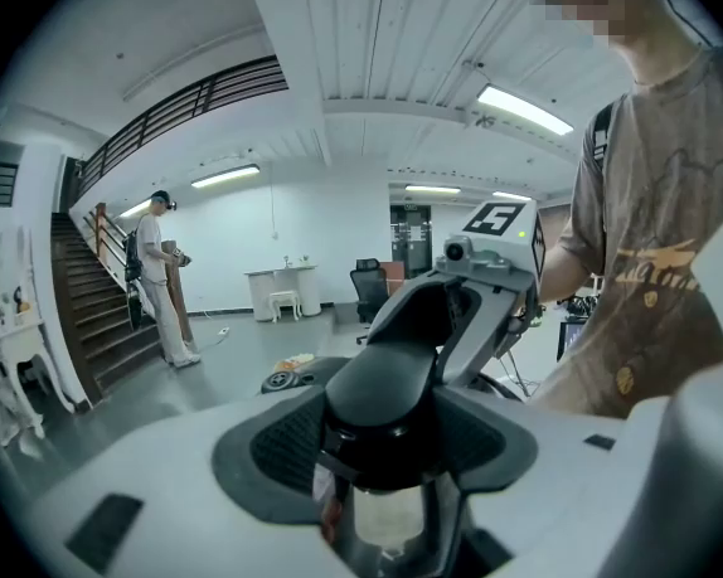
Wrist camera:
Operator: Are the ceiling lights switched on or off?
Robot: The ceiling lights are switched on.
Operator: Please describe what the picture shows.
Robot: The picture shows a wide-angle view of an indoor room with white walls, in which a grey and black gripper device fills the foreground, one person stands close by on the right, and another person wearing a cap and a backpack stands near a staircase on the left.
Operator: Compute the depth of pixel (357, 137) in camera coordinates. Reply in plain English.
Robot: I'd estimate 2.38 meters.
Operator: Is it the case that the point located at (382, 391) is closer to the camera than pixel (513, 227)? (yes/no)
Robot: yes
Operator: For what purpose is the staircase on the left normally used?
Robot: Walking between floors.
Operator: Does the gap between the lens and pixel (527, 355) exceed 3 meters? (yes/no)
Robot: no
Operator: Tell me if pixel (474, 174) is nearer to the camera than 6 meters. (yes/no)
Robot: yes
